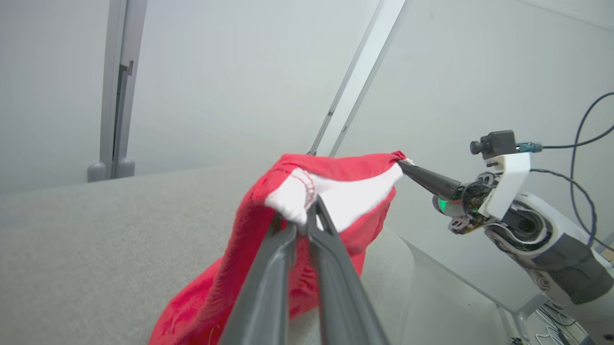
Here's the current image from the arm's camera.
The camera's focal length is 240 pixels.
Prompt: Camera-to-spot at pixel [256, 120] range? I need it in inches. Digits only.
Response: 38.2

Prompt: Which one is more distant from the lens: the spot at pixel [452, 264] or the spot at pixel [180, 41]?
Response: spot at pixel [452, 264]

Prompt: Tell me how far into the scene the spot at pixel [98, 138] sits, measured from the camera. I need it in inches. Digits only.
Response: 22.0

Prompt: Does the spot at pixel [58, 54] lie beyond 8 inches of the camera? Write 1 for yes and 0 for no.
Response: 1

Prompt: Given the spot at pixel [137, 39] and the spot at pixel [455, 81], return the one closer to the camera.
Response: spot at pixel [137, 39]

Prompt: what's the real distance the spot at pixel [58, 54] to the spot at pixel [180, 41]
I need it in inches. Digits only.
Response: 10.2

